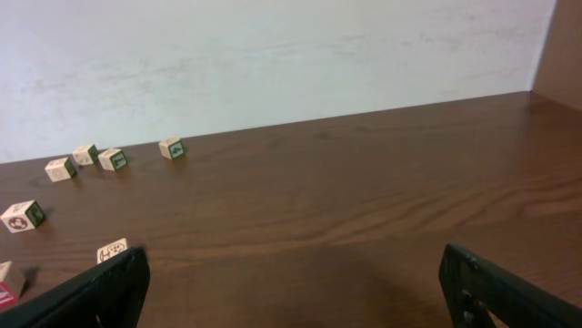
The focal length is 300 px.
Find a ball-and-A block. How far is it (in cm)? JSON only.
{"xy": [112, 158], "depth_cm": 51.2}
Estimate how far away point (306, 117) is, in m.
0.60
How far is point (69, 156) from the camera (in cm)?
59.6
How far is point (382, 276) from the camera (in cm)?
28.0
